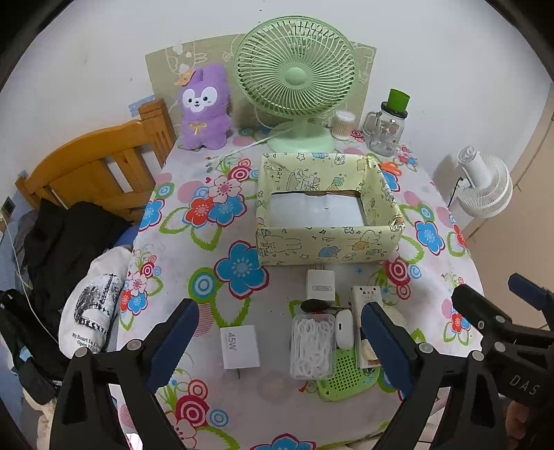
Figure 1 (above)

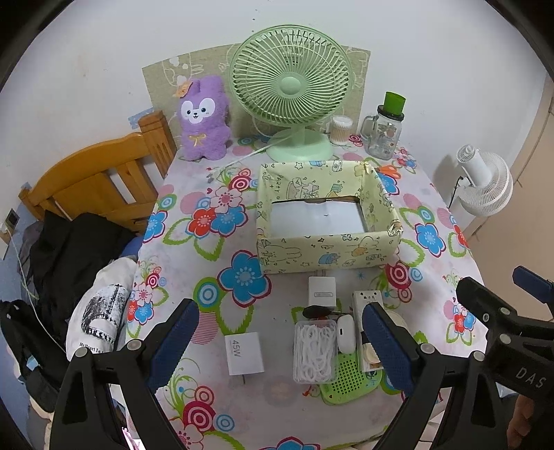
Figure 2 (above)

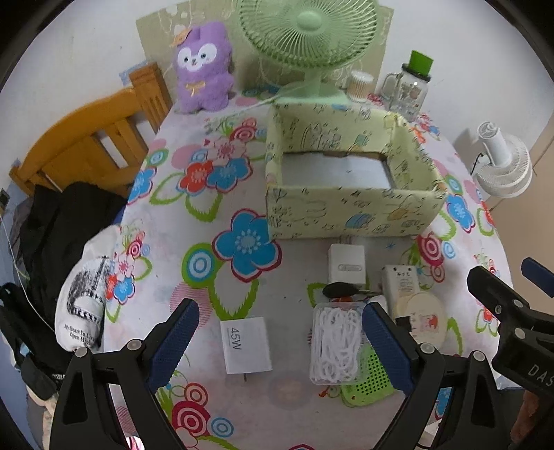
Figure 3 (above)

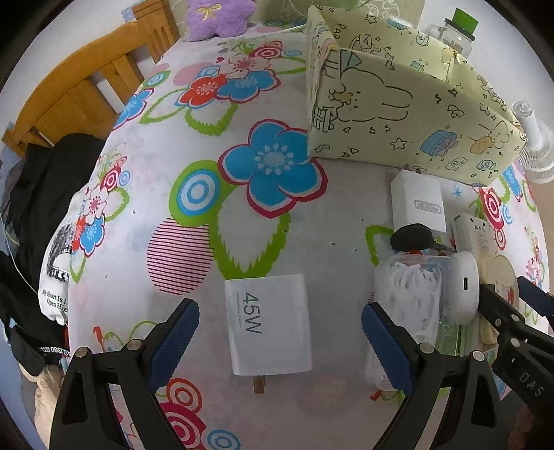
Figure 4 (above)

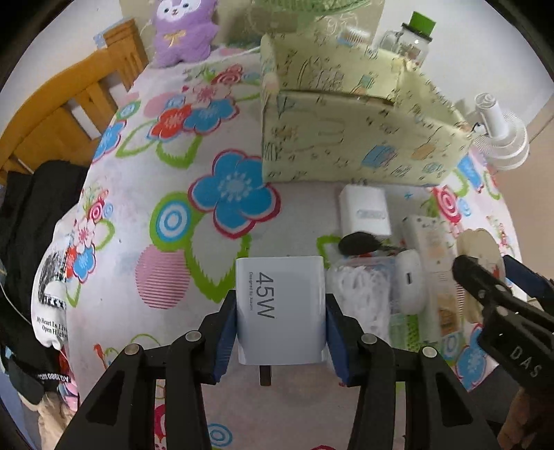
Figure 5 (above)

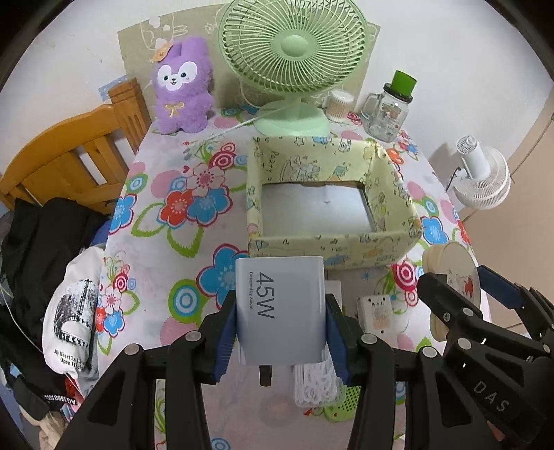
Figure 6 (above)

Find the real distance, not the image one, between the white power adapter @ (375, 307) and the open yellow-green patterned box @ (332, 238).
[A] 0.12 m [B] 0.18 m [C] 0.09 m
[A]
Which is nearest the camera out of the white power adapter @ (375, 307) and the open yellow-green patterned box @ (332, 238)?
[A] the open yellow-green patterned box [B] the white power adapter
[A]
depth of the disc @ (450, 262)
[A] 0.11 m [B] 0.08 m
[A]
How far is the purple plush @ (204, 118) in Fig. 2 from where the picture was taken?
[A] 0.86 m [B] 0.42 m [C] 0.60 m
[B]
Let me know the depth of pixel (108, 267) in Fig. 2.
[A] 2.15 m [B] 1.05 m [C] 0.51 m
[C]
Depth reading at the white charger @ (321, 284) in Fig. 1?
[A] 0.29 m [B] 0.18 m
[A]
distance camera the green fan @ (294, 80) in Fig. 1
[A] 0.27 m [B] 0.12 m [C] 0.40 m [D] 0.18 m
[A]
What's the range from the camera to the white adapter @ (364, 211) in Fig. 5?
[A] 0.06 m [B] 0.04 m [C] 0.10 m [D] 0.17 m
[D]
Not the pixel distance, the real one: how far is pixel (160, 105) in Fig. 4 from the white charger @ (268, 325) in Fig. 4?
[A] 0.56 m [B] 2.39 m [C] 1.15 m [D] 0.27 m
[D]
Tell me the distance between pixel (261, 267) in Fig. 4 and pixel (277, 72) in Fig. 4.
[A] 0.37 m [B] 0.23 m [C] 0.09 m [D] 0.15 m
[B]
